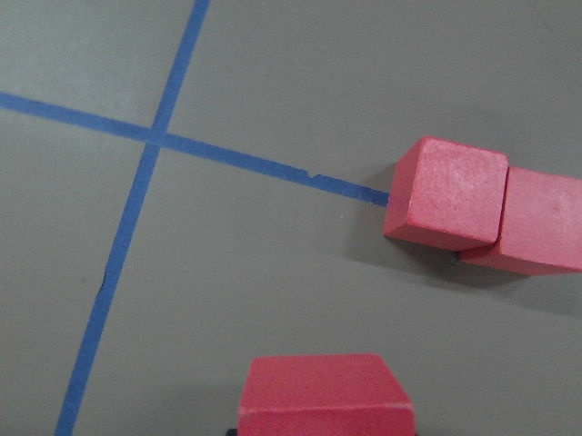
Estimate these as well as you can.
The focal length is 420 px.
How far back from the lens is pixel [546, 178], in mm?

Approximately 228 mm.

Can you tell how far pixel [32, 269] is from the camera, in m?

Estimated at 0.258 m.

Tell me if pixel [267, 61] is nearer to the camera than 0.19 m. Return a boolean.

False

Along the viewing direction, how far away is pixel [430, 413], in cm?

That's 25.5 cm.

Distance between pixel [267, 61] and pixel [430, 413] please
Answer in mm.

Just about 248 mm.

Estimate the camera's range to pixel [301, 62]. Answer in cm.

Depth: 28.6 cm.

